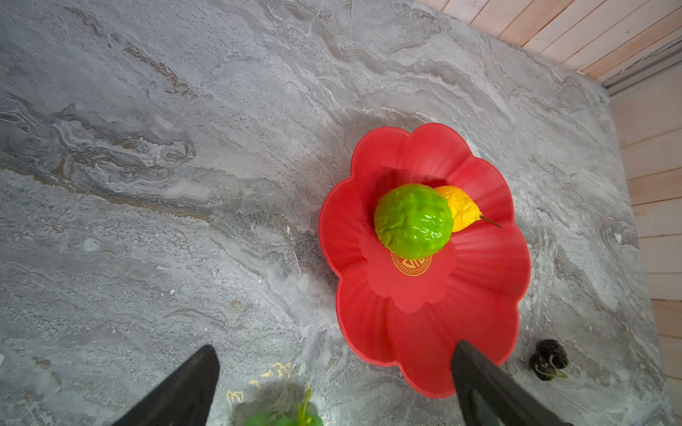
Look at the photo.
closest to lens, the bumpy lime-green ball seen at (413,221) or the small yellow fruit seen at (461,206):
the bumpy lime-green ball
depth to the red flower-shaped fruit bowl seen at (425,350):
25cm
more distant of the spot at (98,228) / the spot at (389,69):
the spot at (389,69)
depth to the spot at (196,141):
23cm
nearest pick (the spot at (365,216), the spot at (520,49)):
the spot at (365,216)
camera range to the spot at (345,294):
21cm
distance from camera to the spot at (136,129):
22cm
